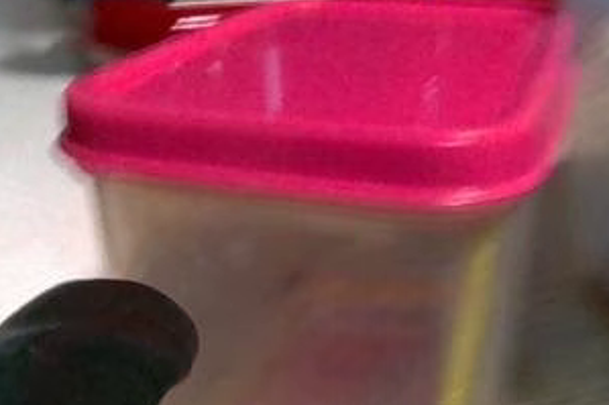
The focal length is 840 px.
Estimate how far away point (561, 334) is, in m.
0.173
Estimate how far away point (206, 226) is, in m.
0.112
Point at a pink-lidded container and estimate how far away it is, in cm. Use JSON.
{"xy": [314, 167], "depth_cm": 10.3}
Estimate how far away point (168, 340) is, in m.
0.104
